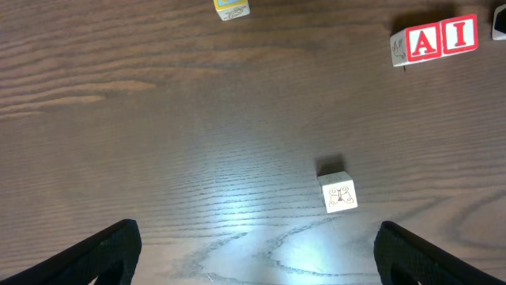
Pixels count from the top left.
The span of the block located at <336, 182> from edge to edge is 3.0 cm.
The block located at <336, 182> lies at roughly 24.7 cm from the camera.
